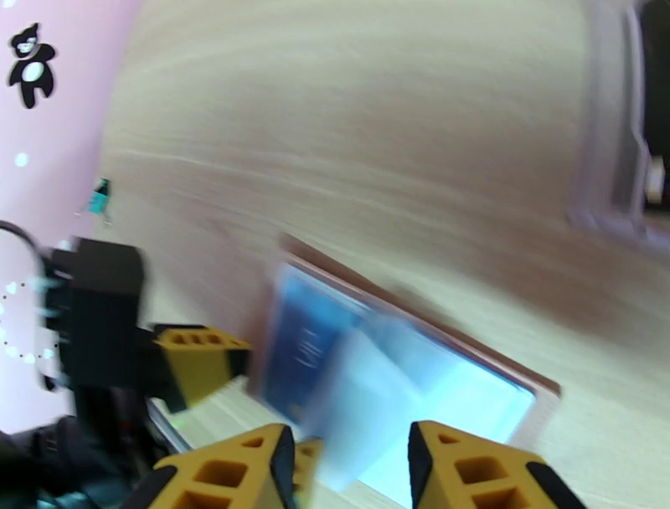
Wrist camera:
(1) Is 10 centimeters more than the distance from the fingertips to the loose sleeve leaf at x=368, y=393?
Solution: yes
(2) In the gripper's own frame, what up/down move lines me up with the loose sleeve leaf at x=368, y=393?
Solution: down 4.3 centimeters
